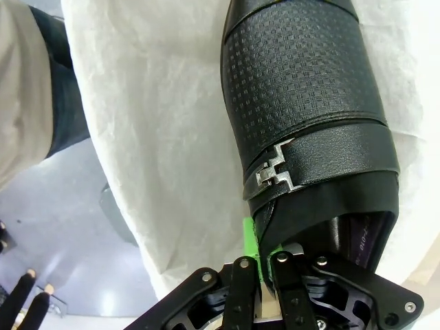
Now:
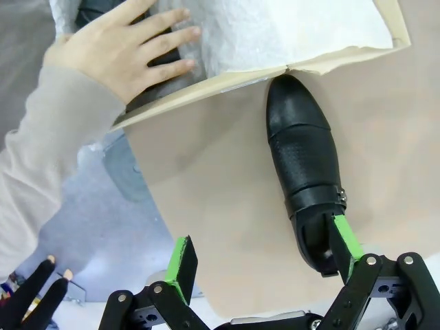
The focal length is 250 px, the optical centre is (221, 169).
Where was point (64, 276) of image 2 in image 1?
[45, 290]
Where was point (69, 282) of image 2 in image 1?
[50, 296]
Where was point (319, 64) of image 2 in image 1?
[423, 275]
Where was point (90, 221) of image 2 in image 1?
[74, 241]
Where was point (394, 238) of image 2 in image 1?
hidden
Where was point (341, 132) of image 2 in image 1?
hidden
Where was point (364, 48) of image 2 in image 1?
out of view
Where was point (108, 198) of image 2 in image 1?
[95, 221]
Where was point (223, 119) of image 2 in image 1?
hidden
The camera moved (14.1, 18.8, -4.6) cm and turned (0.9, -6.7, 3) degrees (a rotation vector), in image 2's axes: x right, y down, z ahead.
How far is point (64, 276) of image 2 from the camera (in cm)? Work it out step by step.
Same point in image 1: (45, 290)
Lens distortion: too large to triangulate
Depth by eye ≈ 182.6 cm
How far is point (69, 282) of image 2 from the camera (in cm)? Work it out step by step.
Same point in image 1: (50, 296)
Lens distortion: too large to triangulate
Depth by eye ≈ 188.6 cm
